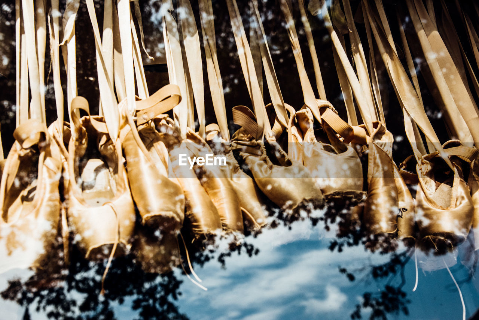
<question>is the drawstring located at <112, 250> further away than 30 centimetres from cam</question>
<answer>yes</answer>
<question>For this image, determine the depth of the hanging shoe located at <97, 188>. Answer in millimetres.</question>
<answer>approx. 609 millimetres</answer>
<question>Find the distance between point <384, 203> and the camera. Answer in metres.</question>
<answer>approx. 0.647 metres</answer>
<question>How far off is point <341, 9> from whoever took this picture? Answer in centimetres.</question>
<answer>approx. 88.5 centimetres</answer>
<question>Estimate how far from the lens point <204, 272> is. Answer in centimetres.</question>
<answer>approx. 64.1 centimetres</answer>
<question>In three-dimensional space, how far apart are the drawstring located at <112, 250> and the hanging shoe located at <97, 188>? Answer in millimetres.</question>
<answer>approx. 102 millimetres</answer>
